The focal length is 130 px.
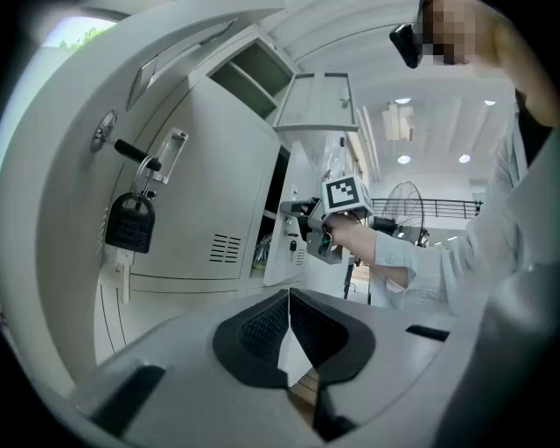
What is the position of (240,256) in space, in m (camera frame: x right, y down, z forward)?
(-0.108, 0.079, 0.308)

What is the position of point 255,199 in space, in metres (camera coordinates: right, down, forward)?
(-0.076, -0.065, 0.333)

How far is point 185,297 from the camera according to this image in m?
0.21

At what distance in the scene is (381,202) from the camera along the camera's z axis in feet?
17.64

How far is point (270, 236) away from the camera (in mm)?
521

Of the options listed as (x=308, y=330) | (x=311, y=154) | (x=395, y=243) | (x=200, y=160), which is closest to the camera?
(x=308, y=330)

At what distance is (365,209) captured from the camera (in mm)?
204

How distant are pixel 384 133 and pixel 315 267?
556.0cm

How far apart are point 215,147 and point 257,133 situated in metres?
0.14

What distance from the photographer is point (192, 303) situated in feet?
0.71

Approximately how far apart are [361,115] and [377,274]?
15.622ft

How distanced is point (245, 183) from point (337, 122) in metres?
0.32

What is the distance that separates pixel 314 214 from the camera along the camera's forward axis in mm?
233

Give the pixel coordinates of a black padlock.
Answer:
[132,223]

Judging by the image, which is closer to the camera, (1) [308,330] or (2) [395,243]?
(1) [308,330]

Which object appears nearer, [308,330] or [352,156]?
[308,330]

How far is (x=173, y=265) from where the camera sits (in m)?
0.20

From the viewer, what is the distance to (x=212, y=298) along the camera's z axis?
25.2 cm
